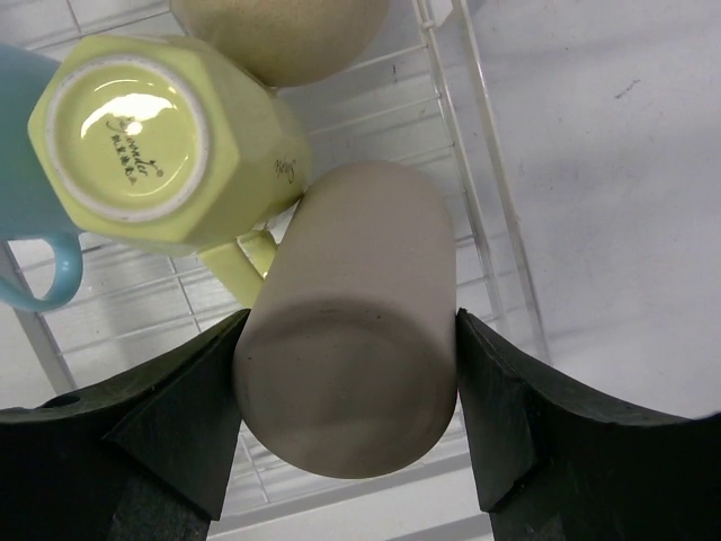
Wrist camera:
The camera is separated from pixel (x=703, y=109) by 28.9 centimeters.
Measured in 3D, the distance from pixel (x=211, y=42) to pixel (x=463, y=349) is 15.5 centimeters.
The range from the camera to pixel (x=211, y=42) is 17.8 centimeters.
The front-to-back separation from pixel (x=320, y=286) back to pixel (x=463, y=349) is 2.3 centimeters.
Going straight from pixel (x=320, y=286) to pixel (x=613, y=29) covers 28.2 centimeters.
